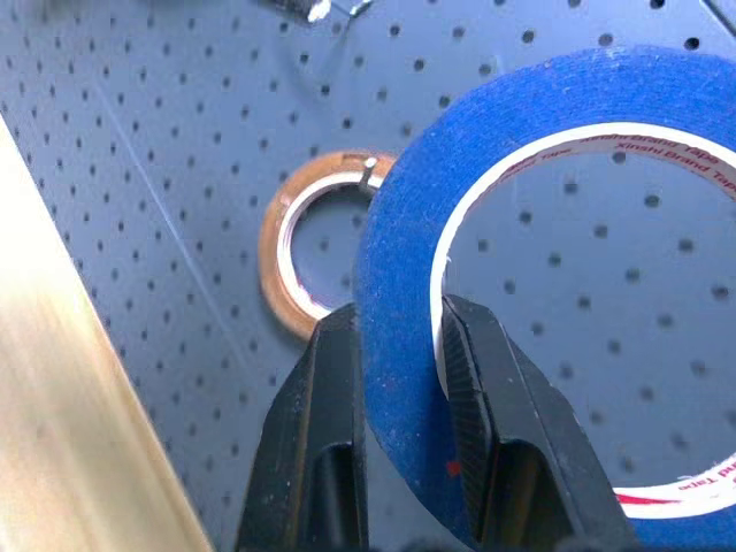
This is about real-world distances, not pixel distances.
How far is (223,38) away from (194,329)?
161 mm

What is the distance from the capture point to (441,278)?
9.7cm

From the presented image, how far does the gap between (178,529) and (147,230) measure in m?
0.180

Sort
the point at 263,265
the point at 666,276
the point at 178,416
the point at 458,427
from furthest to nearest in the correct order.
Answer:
the point at 178,416
the point at 263,265
the point at 666,276
the point at 458,427

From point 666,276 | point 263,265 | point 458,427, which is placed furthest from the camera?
point 263,265

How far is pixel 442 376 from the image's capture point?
92mm

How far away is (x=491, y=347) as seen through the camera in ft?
0.253

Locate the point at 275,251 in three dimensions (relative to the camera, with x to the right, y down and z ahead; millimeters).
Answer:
(-43, -12, 224)

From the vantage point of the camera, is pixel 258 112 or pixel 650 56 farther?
pixel 258 112

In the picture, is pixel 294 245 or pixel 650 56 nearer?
pixel 650 56

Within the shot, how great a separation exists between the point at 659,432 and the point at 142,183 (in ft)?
0.954

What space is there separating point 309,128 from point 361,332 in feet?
0.509

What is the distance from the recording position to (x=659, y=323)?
0.179 m

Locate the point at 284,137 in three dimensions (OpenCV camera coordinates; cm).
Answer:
(-3.9, -7.0, 22.9)

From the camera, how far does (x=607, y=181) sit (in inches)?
7.07

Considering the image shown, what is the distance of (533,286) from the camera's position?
19.4 cm

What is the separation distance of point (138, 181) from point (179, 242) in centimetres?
4.8

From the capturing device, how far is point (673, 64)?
0.094 m

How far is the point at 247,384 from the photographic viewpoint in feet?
0.815

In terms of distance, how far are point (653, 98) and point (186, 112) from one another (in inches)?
9.05

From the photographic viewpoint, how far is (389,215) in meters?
0.100

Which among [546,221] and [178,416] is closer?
[546,221]

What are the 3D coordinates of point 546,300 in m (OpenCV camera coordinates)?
(0.079, 0.011, 0.192)
